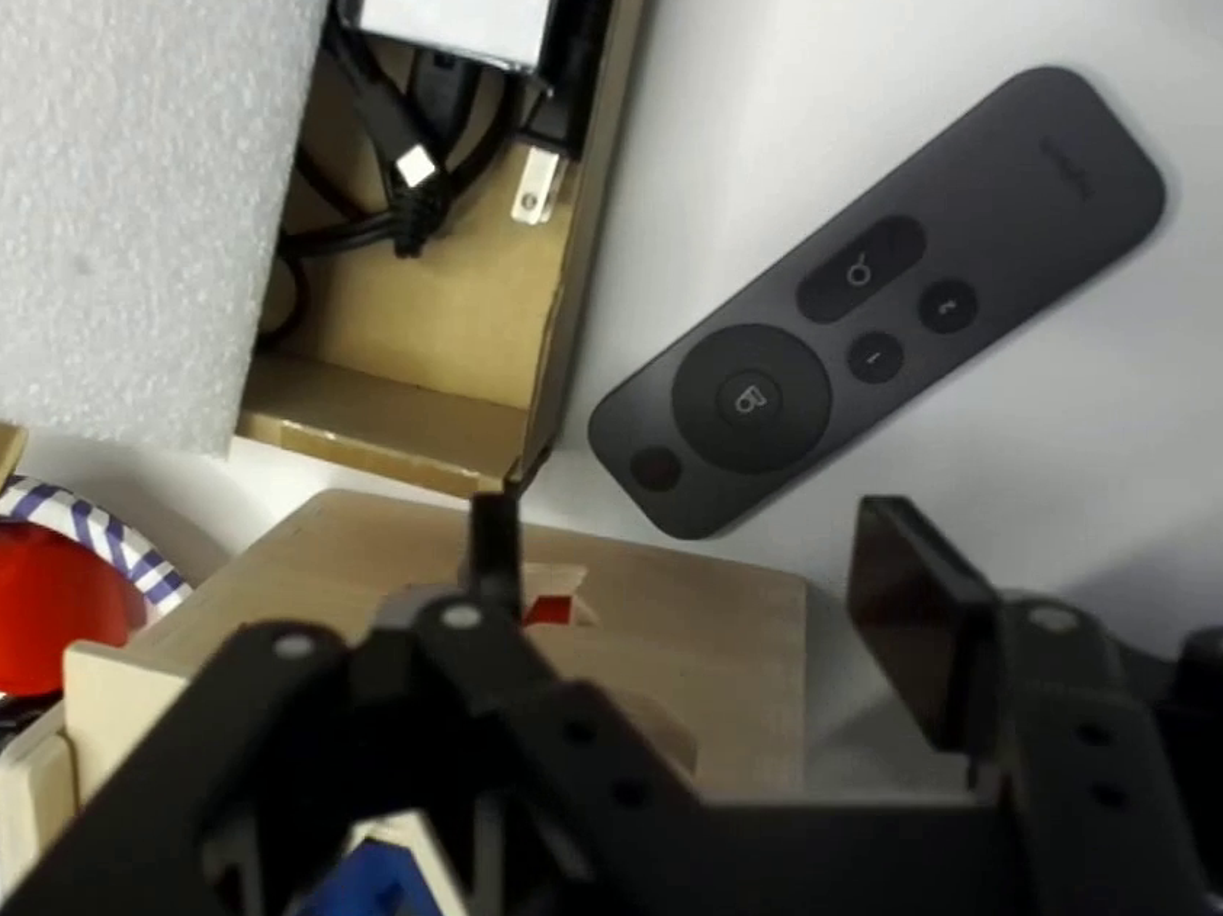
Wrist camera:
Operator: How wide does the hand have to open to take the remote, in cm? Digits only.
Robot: 4.7
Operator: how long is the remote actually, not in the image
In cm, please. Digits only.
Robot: 14.3
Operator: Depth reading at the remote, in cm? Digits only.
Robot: 25.8
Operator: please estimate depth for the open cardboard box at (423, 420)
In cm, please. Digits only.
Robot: 28.1
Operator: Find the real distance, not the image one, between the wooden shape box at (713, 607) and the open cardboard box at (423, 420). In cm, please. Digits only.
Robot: 8.8
